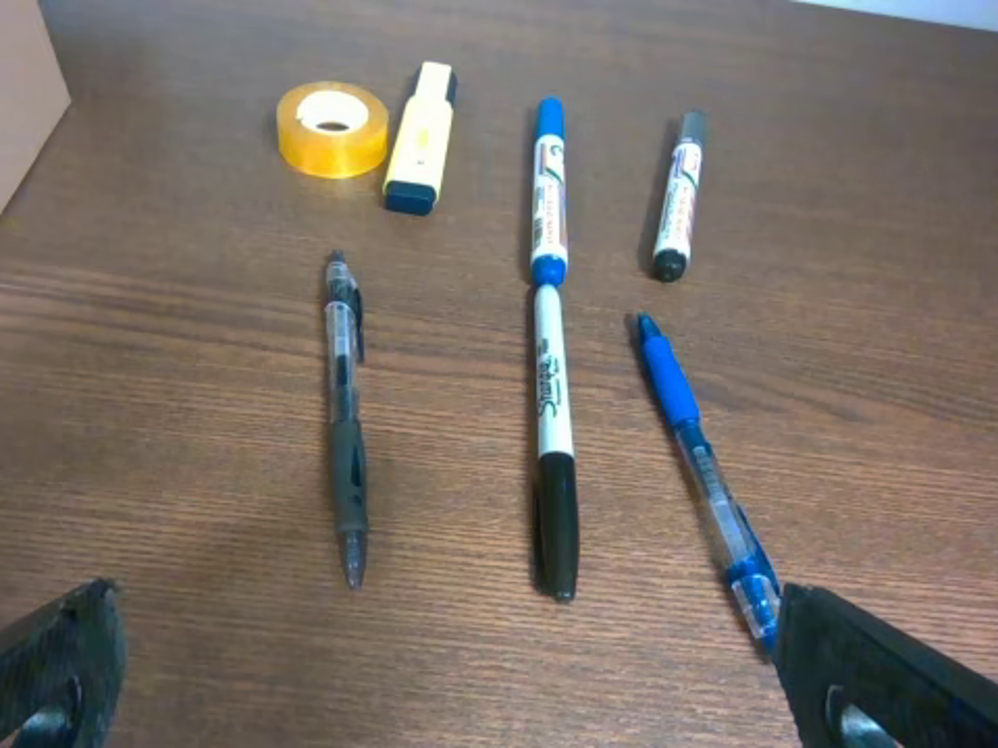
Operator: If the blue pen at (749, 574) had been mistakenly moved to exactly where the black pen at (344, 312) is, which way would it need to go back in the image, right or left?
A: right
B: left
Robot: A: right
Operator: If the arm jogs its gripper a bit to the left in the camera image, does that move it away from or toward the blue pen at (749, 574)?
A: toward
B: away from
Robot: B: away from
